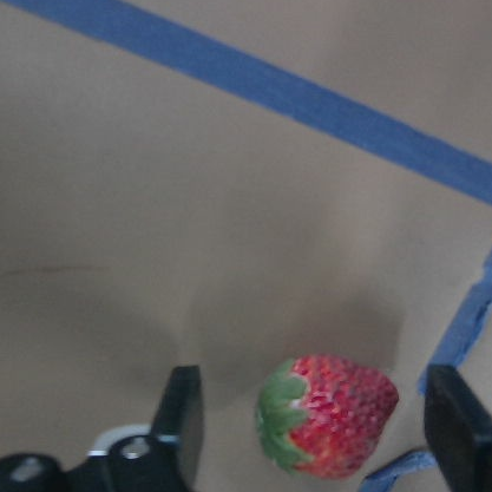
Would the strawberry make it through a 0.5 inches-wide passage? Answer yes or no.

No.

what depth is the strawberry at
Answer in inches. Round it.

5

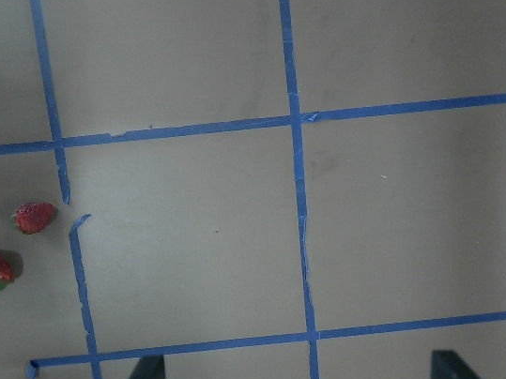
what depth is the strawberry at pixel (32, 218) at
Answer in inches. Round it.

17

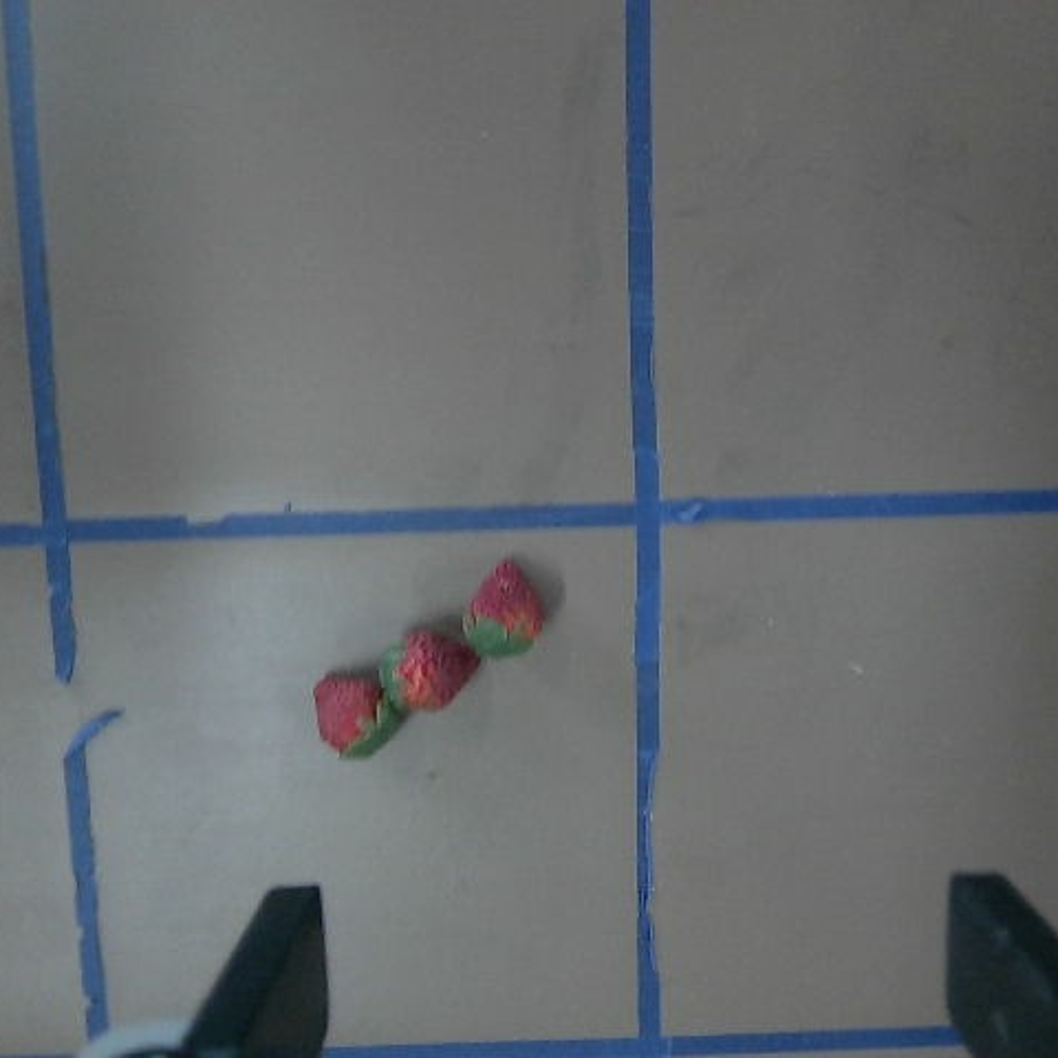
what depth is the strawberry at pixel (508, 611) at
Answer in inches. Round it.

16

